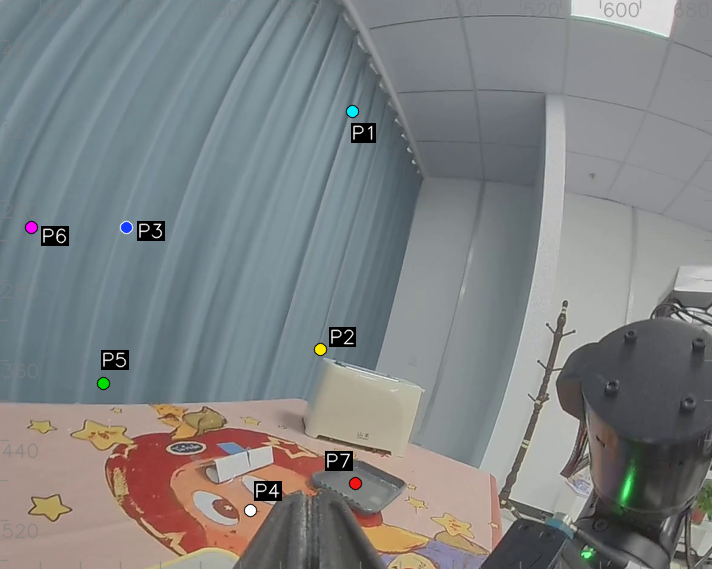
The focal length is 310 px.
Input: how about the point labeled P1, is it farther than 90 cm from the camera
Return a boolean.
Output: true
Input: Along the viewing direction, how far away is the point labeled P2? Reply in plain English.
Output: I'd estimate 203.1 cm.
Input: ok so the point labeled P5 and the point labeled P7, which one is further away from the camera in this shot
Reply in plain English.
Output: The point labeled P5 is the more distant one.
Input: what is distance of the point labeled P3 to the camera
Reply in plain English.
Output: Around 82.2 cm.
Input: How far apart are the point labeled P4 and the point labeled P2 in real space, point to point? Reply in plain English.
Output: ~177.6 cm
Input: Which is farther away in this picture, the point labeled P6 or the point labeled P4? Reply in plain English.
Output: I think the point labeled P6.
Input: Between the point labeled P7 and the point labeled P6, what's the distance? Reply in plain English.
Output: I'd say 98.6 cm.
